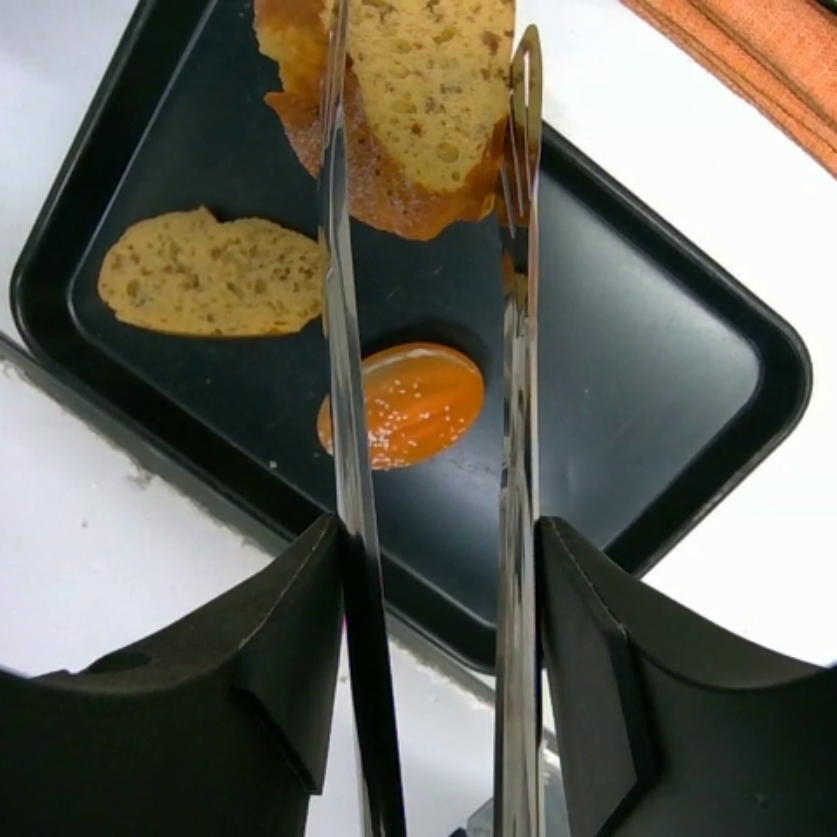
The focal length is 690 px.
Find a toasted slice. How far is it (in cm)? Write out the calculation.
Location: (190, 274)
Edge pixels: (203, 336), (219, 224)
Apparent size = √((219 - 203)² + (336 - 224)²) = 113 px
Actual size ≈ 5.5 cm
Depth = focal length · actual size / apparent size = 690 · 5.5 / 113 = 33.6 cm
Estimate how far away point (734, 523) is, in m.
0.354
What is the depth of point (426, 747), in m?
0.421
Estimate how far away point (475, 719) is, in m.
0.410
